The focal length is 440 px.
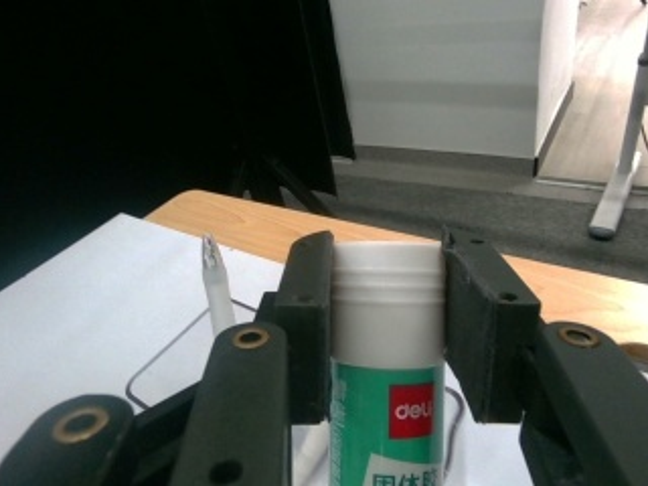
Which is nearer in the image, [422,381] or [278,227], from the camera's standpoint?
[422,381]

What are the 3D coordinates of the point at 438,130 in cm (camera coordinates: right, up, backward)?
(43.6, 42.6, -164.8)

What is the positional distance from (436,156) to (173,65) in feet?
3.31

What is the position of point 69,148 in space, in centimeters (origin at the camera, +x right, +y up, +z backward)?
(-52.2, 19.4, -93.1)

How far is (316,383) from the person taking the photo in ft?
0.24

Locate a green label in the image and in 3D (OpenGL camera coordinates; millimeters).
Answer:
[387,375], at (13, -27, -87)

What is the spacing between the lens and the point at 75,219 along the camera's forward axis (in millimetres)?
963

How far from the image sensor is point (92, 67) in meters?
0.95

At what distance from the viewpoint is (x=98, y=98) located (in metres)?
0.97

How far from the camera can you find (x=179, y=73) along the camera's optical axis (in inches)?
46.02

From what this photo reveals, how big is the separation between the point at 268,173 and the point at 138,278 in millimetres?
1141

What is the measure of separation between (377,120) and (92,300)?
1.53 m

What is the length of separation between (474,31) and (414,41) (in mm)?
214

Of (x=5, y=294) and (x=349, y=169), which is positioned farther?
(x=349, y=169)

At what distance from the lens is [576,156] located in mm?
1587

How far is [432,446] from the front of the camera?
3.52 inches

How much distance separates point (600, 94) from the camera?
194.8 cm

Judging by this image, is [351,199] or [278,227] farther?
[351,199]
